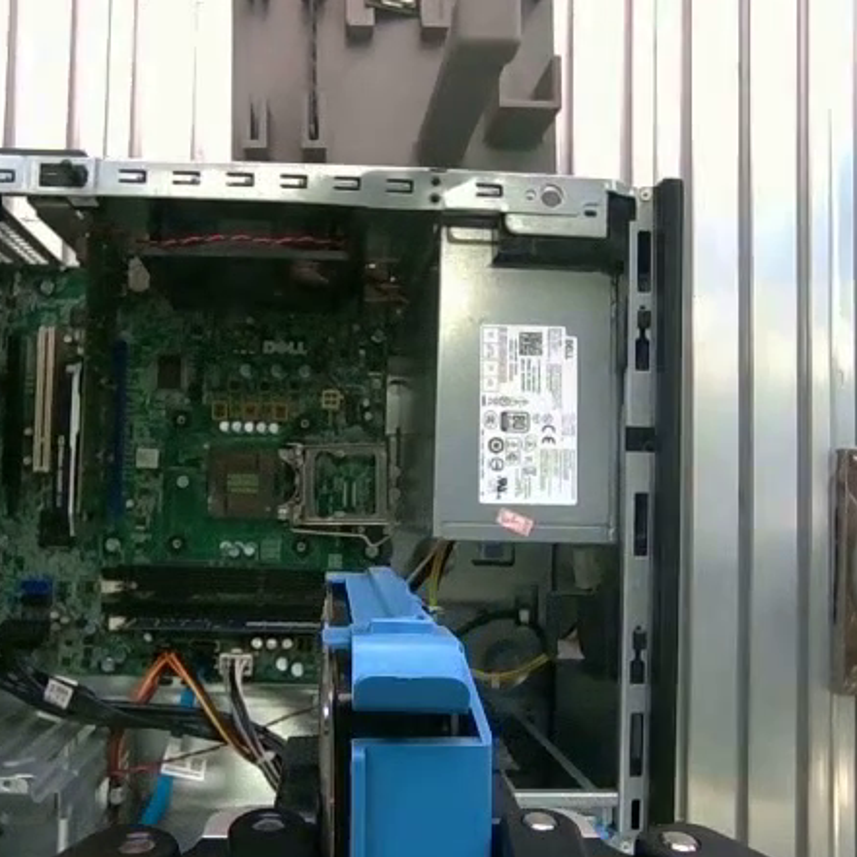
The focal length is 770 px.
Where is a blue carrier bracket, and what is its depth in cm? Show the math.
Location: (418, 795)
Edge pixels: (350, 752), (491, 739)
Size in the image = √((491 − 350)² + (752 − 739)²) = 142 px
Physical size ≈ 2.1 cm
Distance = focal length × physical size / size in the image = 770 × 2.1 / 142 = 11.4 cm
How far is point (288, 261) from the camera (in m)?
0.334
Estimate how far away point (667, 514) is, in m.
0.320
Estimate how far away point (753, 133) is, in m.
0.504
